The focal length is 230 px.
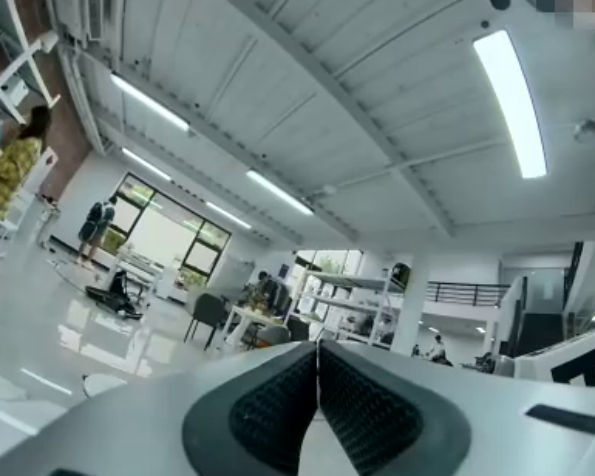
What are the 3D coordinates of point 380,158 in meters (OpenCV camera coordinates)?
(0.864, -0.834, 2.257)

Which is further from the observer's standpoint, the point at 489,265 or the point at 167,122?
the point at 489,265

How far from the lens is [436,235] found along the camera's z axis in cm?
333.4

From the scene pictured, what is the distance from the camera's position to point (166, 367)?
87.80 inches

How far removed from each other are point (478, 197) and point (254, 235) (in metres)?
4.966

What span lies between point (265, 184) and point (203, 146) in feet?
4.952

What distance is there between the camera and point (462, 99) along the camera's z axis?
1478 millimetres

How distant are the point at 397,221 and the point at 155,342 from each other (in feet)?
13.252

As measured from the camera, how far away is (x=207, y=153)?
160.77 inches

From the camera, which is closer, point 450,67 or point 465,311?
point 450,67

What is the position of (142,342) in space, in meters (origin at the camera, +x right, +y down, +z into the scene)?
(-1.923, 1.292, 2.543)

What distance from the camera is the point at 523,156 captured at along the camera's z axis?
1.224 meters

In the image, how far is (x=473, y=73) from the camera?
4.101ft

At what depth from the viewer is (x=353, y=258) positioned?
5.888 m

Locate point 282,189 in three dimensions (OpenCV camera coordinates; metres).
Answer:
(-0.242, -0.743, 3.527)

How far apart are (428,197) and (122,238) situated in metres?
6.273

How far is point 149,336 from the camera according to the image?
284.6 cm

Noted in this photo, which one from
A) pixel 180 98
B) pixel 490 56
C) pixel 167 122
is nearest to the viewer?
pixel 490 56

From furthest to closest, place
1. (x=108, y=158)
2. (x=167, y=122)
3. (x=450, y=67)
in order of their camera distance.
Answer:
(x=108, y=158) → (x=167, y=122) → (x=450, y=67)

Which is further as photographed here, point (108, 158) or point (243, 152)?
point (108, 158)

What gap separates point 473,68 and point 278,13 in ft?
5.285

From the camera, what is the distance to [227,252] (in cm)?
561.8

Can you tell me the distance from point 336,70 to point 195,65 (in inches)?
67.55
